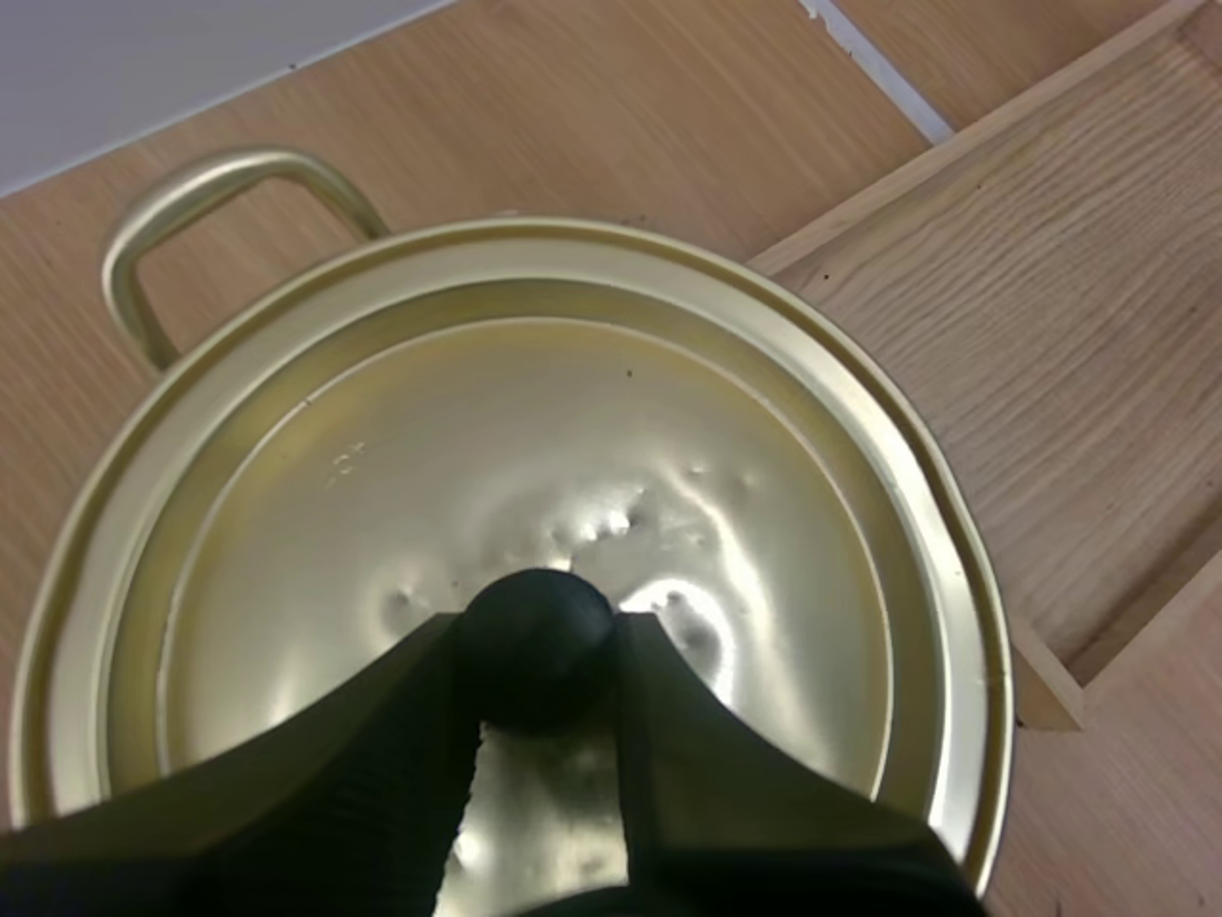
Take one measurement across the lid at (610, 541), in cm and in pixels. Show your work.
Real size ≈ 16.8 cm
Opposite edges: (79, 505), (987, 568)
Size in pixels = sqrt((987 - 79)^2 + (568 - 505)^2) = 910 px
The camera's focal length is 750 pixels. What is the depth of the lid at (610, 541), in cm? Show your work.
Depth = focal length * real size / size in pixels = 750 * 16.8 / 910 = 13.8 cm
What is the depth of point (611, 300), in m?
0.149
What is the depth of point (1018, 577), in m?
0.225
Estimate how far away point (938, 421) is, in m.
0.236
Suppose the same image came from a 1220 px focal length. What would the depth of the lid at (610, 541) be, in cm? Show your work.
Depth = focal length * real size / size in pixels = 1220 * 16.8 / 910 = 22.5 cm
